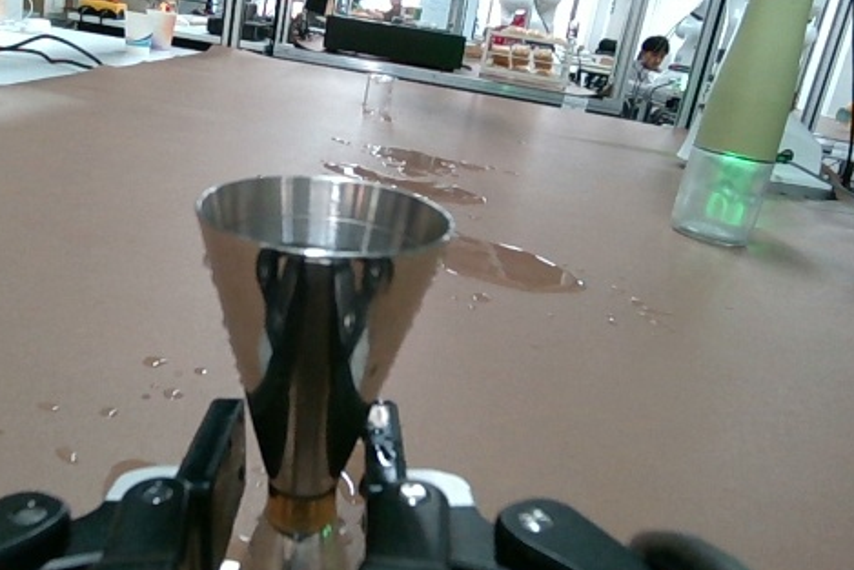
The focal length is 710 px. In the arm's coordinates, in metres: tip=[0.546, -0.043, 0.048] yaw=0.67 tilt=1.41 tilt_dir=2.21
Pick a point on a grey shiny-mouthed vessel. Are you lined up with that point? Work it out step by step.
Grey shiny-mouthed vessel: pixel (323, 261)
Where the gripper would land if it went straight down: below the image
Error right in the image ~ -0.003 m
Error up in the image ~ -0.045 m (measured parallel to the ground, though from here the point appears above the landing spot)
Image right, in the arm's axes = (cos(yaw), sin(yaw)) = (cos(0.67), sin(0.67)) = (0.784, 0.621)
Image up, in the arm's axes = (-sin(yaw), cos(yaw)) = (-0.621, 0.784)
Move = error right * image right + error up * image up = -0.003 * (0.784, 0.621) + (-0.045) * (-0.621, 0.784) = (0.026, -0.037) m
Target = tip + move = (0.546, -0.043) + (0.026, -0.037) = (0.572, -0.080) m
Distance to move = sqrt(0.026**2 + (-0.037)**2) = 0.045 m
Lined up (within 0.02 m)? 0.045 >= 0.02, so no
